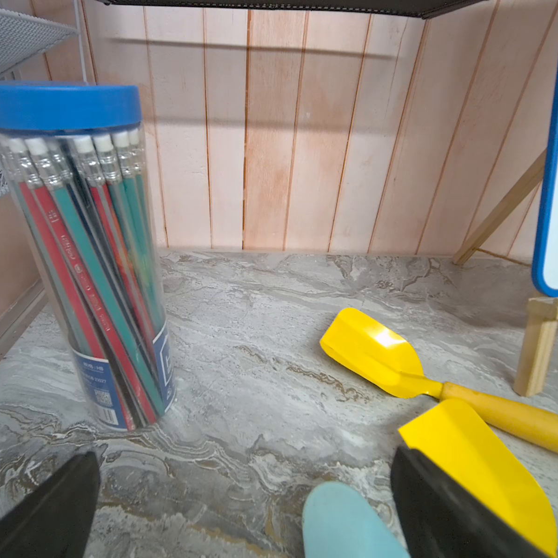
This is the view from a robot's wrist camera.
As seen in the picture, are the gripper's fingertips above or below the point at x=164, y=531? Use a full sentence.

The gripper's fingertips appear above the point at x=164, y=531 in the picture.

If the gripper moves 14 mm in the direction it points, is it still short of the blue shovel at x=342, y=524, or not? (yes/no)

Yes.

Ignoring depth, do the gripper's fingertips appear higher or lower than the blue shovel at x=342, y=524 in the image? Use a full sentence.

In the image, the gripper's fingertips appear higher than the blue shovel at x=342, y=524.

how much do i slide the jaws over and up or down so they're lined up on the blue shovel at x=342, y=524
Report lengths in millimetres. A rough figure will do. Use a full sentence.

Relative to where the gripper currently aims, the blue shovel at x=342, y=524 lies 54 mm right and 99 mm down.

